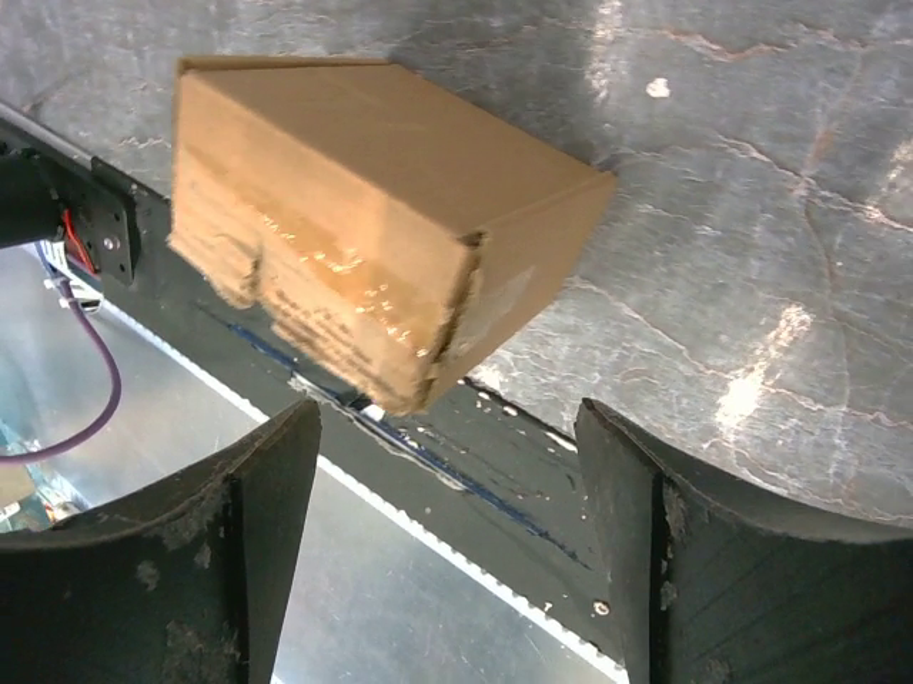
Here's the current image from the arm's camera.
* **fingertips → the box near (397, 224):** 5.0 cm.
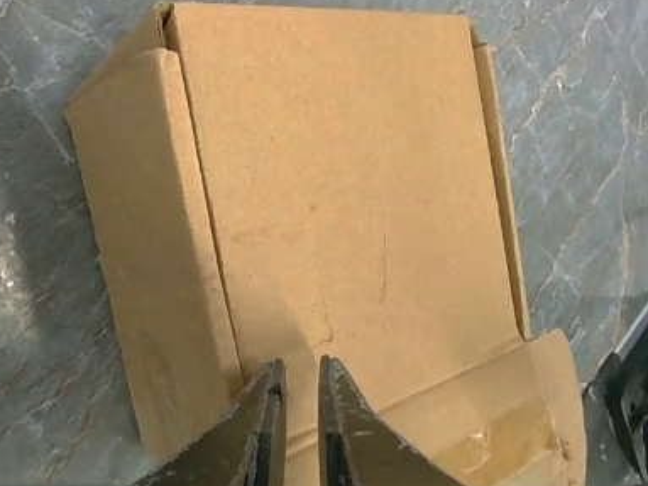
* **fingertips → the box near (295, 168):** 4.8 cm.
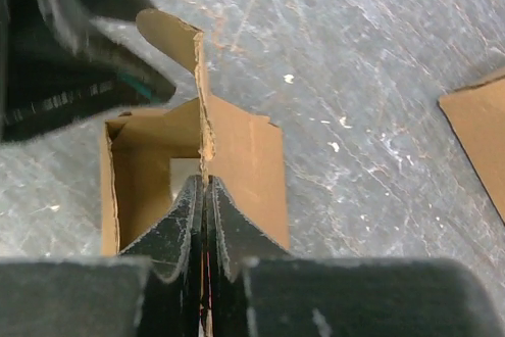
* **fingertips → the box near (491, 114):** 31.9 cm.
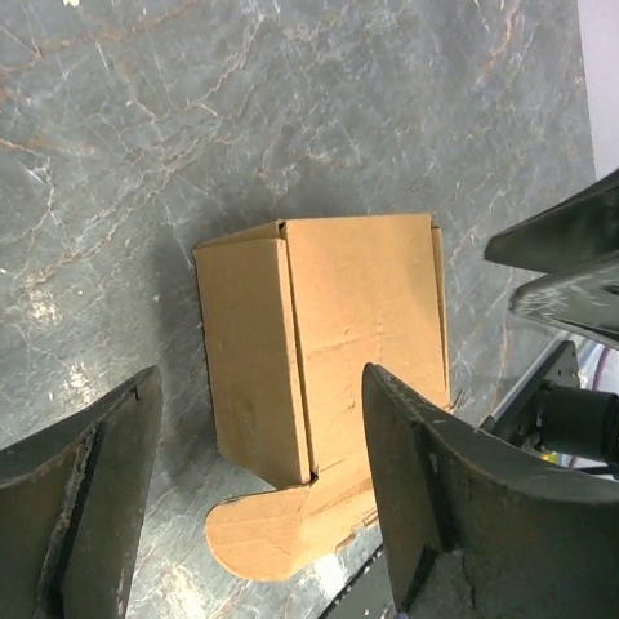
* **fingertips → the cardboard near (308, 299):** 5.7 cm.
